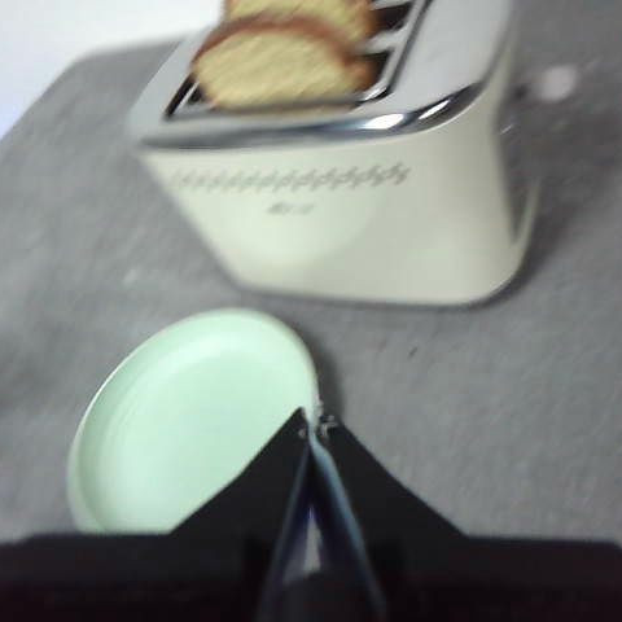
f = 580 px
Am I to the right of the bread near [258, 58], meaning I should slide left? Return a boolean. True
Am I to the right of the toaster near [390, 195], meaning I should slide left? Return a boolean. False
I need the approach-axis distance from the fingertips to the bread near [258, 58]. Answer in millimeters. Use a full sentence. Moving straight along its axis, the tool tip reaches the level of the bread near [258, 58] after 256 millimeters.
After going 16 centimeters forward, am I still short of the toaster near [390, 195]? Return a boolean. True
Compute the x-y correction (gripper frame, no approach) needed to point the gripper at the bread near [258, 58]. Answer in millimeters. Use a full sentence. The alignment correction needed for the bread near [258, 58] in the tool frame is 31 millimeters to the left and 85 millimeters up.
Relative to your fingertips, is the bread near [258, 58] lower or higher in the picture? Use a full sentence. In the picture, the bread near [258, 58] appears higher than the fingertips.
